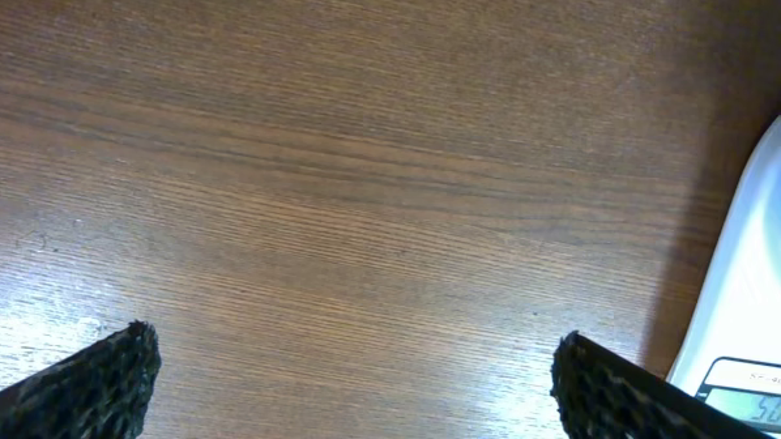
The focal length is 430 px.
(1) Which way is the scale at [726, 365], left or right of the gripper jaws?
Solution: right
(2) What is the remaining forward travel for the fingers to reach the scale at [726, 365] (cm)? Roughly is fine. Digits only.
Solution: 8
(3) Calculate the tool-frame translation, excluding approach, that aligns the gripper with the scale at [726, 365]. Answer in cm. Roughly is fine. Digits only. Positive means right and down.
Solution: (18, 9)
